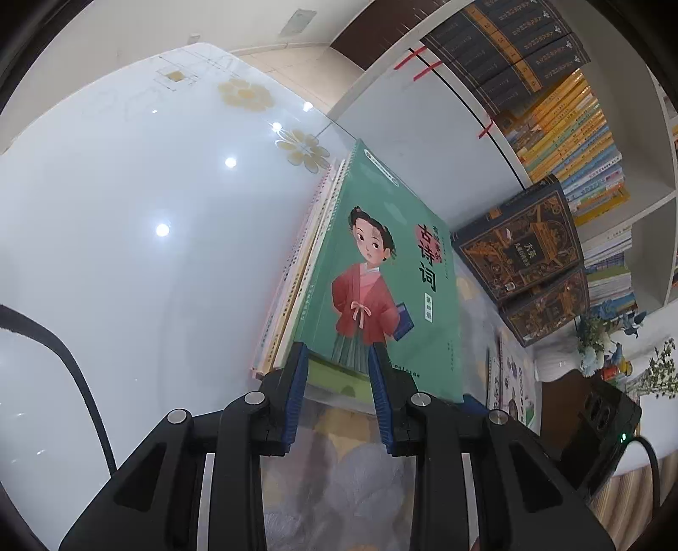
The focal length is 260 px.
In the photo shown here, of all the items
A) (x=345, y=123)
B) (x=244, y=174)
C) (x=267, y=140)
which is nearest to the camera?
(x=244, y=174)

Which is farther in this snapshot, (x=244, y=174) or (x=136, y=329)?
(x=244, y=174)

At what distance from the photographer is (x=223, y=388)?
144mm

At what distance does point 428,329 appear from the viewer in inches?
7.93

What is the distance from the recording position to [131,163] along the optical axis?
0.147 meters

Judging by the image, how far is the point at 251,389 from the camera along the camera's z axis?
0.155m

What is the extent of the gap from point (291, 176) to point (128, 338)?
208 mm

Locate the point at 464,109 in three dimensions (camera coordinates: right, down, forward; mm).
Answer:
(179, -241, 271)

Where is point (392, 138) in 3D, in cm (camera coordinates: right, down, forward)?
(8.5, -21.9, 34.6)

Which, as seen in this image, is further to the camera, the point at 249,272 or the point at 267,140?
the point at 267,140

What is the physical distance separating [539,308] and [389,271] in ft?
1.605

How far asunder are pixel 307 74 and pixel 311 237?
260.3cm

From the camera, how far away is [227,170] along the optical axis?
203 millimetres

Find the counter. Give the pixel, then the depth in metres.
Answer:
[127, 254], 0.133 metres

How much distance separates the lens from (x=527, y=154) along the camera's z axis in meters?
0.316

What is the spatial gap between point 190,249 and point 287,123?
21.7 cm

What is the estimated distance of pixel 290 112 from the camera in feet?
0.964

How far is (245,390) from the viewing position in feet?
0.498
